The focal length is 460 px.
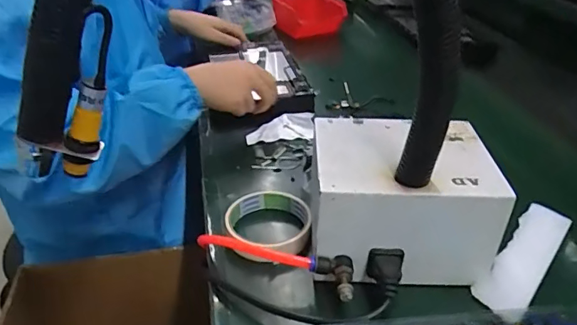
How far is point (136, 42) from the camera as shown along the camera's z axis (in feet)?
2.121

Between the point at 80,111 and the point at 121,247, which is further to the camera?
the point at 121,247

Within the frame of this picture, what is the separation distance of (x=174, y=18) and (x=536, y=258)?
2.277ft

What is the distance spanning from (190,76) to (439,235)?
0.365 m

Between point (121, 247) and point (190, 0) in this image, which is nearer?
point (121, 247)

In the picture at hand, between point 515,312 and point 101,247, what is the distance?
22.18 inches

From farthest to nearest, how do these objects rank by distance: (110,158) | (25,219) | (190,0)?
(190,0) > (25,219) > (110,158)

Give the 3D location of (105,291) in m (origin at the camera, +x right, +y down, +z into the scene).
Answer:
(-0.290, 0.204, 0.732)

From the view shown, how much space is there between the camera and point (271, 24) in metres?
0.993

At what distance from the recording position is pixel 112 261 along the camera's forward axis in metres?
0.704

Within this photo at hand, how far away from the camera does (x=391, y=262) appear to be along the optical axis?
390 mm

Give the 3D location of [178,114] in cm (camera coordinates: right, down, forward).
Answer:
(-13.1, -5.7, 55.2)

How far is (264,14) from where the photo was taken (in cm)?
100.8

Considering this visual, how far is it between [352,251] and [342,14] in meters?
0.671

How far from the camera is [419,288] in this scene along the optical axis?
41.4 centimetres

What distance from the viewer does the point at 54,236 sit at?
0.676 m

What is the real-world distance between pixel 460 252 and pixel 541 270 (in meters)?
0.099

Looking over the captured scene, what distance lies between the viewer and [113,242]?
0.692 meters

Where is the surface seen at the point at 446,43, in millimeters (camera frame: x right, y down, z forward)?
(106, -79, 309)

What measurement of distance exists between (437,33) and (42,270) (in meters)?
0.635

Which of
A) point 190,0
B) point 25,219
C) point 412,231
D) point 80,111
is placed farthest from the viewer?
point 190,0

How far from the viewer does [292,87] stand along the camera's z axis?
710 mm

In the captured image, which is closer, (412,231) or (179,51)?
(412,231)
